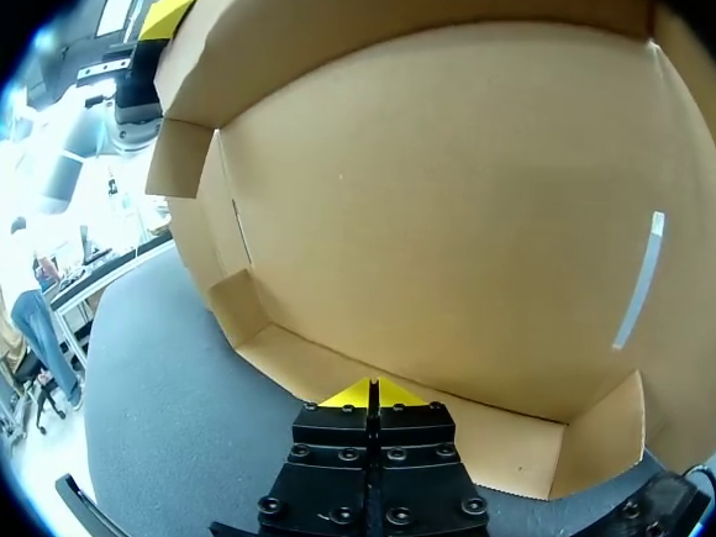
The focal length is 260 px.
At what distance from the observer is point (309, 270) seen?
4.91 inches

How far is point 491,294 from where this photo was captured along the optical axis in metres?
0.074

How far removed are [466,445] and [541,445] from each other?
3.2 centimetres

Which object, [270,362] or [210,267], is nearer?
[270,362]

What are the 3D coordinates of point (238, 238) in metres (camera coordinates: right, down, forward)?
(-0.078, -0.020, 0.157)

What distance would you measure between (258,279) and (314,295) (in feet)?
0.171

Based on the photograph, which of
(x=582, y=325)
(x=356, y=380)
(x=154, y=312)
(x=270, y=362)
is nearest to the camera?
(x=582, y=325)

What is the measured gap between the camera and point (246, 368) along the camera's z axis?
0.140 metres

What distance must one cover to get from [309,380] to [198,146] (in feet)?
0.489

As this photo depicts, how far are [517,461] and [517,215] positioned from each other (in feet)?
0.280

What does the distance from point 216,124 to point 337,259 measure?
0.365ft

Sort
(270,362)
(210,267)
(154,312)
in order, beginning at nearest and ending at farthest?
(270,362), (210,267), (154,312)

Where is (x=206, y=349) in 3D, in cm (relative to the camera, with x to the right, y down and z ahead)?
(-10.9, 5.6, 15.7)

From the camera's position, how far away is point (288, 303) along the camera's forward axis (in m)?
0.148

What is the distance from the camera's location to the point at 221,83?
79 mm

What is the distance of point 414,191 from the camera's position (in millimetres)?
79

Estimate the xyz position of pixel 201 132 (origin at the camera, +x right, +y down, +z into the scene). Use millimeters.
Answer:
(-95, -82, 120)

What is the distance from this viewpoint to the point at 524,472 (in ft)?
0.182

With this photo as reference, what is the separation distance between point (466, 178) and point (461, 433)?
9.1 cm

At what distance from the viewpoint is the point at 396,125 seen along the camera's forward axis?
7.3cm

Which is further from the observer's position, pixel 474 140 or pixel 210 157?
pixel 210 157

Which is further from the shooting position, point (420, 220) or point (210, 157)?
point (210, 157)

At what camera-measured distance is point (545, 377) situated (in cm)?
7.0
